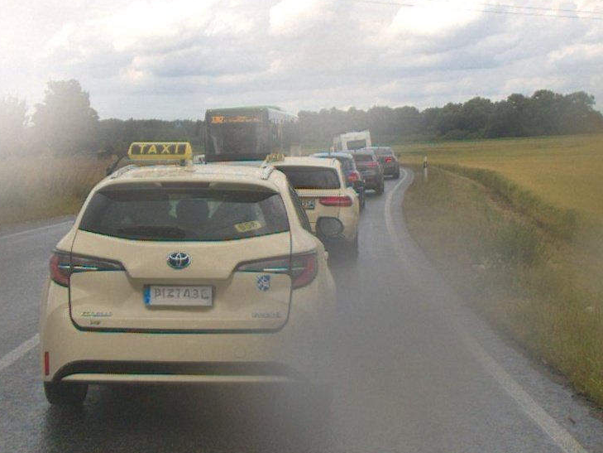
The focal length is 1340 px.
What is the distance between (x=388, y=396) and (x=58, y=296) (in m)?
2.39

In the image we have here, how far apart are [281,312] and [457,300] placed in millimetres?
7359

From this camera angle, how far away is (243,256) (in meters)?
7.17

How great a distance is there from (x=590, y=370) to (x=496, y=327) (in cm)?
284

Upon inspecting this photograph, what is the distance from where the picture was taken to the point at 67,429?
24.5 ft

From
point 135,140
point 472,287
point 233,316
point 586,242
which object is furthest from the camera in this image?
point 586,242

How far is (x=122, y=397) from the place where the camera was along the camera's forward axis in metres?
7.84

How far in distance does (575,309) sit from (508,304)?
5.13 ft

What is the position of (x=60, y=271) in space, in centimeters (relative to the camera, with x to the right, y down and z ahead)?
(-133, 23, 736)

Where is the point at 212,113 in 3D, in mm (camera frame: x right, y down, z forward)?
(-3408, -4137, 50965)

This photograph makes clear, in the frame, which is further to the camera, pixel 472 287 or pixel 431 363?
pixel 472 287

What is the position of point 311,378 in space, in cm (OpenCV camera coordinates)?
(5, 79, 733)

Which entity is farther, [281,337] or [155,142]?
[155,142]

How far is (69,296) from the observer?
23.7ft

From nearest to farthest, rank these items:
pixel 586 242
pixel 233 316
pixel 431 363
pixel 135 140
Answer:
pixel 233 316 → pixel 135 140 → pixel 431 363 → pixel 586 242

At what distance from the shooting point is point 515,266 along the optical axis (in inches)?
680

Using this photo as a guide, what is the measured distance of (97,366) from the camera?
7269mm

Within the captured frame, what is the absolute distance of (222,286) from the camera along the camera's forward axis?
7.21 meters

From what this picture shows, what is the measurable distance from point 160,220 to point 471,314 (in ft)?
16.8

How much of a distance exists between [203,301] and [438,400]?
2.02m

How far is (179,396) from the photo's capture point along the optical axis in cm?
791

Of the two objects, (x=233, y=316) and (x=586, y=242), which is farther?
(x=586, y=242)

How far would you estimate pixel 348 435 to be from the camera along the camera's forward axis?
290 inches
